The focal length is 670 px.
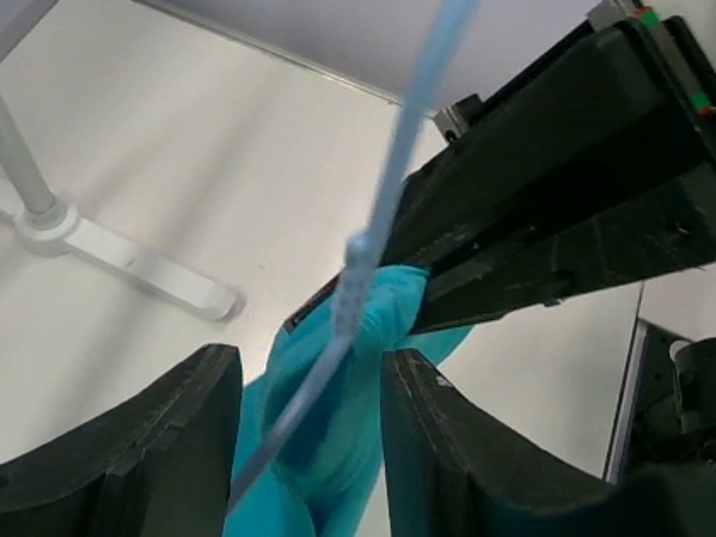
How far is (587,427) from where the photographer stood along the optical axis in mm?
598

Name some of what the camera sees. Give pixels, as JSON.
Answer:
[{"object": "hanger", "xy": [428, 86]}]

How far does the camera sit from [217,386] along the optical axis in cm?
11.9

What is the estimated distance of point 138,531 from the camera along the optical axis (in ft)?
0.24

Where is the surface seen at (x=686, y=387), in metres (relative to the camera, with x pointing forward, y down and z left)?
(0.512, 0.091, -0.250)

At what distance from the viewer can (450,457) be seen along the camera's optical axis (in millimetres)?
83

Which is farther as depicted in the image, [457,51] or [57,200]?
[457,51]

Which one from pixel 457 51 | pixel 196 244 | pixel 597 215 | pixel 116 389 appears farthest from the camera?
pixel 457 51

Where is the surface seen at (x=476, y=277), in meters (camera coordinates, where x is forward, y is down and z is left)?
(0.188, 0.002, -0.033)

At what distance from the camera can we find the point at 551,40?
66.5 cm

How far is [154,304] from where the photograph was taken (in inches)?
23.01

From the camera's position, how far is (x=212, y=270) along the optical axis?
0.61 metres

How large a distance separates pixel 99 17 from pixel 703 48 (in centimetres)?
71.7

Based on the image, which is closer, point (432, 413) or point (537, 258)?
point (432, 413)

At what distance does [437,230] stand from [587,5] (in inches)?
20.79

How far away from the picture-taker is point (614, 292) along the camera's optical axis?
2.197ft

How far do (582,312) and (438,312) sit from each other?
500mm

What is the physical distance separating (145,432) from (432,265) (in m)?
0.12
